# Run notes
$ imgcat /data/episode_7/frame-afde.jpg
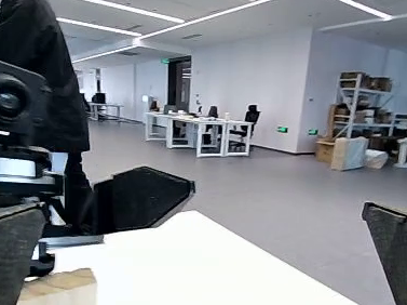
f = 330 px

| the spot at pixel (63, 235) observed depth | 7 in |
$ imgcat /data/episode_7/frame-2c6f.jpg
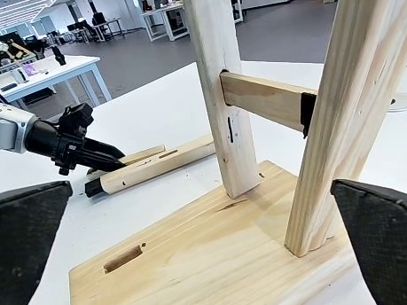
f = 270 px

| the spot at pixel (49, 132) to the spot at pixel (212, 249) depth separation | 7 in |
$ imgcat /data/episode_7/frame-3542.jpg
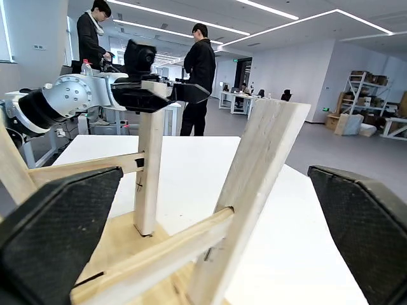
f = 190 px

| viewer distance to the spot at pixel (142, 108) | 11 in |
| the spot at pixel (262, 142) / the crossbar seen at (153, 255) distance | 4 in |
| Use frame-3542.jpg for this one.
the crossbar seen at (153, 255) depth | 5 in |
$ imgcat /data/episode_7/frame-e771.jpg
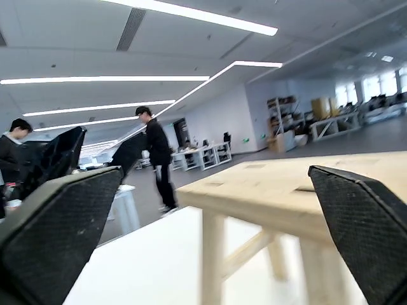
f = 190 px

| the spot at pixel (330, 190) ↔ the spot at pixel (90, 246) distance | 4 in |
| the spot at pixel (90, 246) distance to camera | 3 in |
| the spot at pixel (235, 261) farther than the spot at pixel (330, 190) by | 6 in |
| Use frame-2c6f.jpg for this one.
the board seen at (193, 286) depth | 8 in |
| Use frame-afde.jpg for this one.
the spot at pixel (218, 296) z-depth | 20 in |
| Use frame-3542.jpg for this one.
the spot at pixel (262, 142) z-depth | 6 in |
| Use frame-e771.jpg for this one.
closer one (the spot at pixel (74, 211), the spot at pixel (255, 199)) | The spot at pixel (74, 211) |
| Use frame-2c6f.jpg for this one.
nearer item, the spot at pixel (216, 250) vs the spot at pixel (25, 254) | The spot at pixel (25, 254) |
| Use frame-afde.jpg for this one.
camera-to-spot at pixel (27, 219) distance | 3 in |
